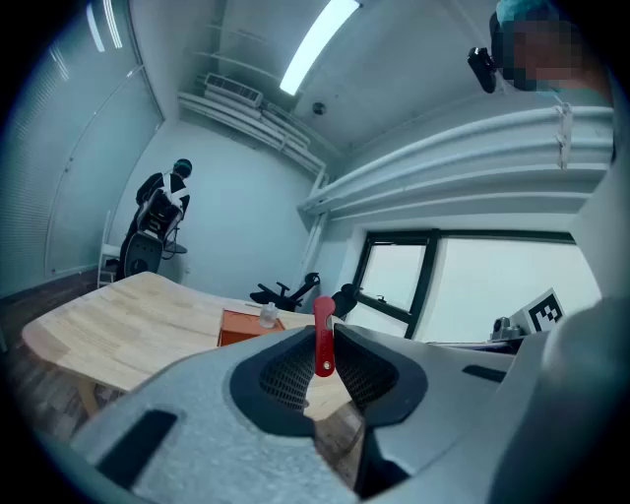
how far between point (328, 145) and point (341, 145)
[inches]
Approximately 12.4 inches.
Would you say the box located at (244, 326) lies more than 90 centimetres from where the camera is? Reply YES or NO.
NO.
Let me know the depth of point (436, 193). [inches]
Approximately 42.3 inches.
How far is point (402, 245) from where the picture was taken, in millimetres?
Approximately 1585 millimetres.
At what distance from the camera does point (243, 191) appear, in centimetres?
Approximately 212.1 centimetres.
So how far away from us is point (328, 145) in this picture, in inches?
Approximately 85.5 inches.
